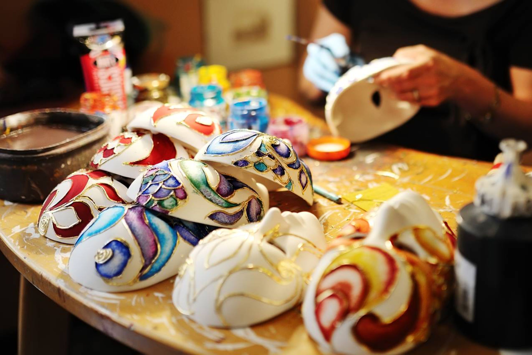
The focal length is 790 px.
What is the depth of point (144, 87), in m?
1.566
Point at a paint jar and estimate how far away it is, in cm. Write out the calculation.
Position in the image: (186, 75)
Opposite edges: (181, 98), (192, 56)
Size in the image = √((192 - 181)² + (98 - 56)²) = 43 px
Actual size ≈ 9.4 cm
Distance from the camera = focal length × actual size / size in the image = 790 × 9.4 / 43 = 172.7 cm
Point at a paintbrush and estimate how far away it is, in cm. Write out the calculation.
Position in the image: (307, 41)
Opposite edges: (288, 34), (347, 62)
Size in the image = √((347 - 288)² + (62 - 34)²) = 65 px
Actual size ≈ 12.5 cm
Distance from the camera = focal length × actual size / size in the image = 790 × 12.5 / 65 = 151.9 cm
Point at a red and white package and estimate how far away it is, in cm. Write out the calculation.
Position in the image: (104, 58)
Opposite edges: (95, 23), (122, 109)
Size in the image = √((122 - 95)² + (109 - 23)²) = 90 px
Actual size ≈ 16.8 cm
Distance from the camera = focal length × actual size / size in the image = 790 × 16.8 / 90 = 147.5 cm
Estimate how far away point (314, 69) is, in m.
1.536
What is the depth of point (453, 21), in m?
1.529
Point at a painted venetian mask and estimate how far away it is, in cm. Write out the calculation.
Position in the image: (250, 271)
Opposite edges: (177, 309), (322, 231)
Size in the image = √((322 - 177)² + (309 - 231)²) = 165 px
Actual size ≈ 20.3 cm
Distance from the camera = focal length × actual size / size in the image = 790 × 20.3 / 165 = 97.2 cm
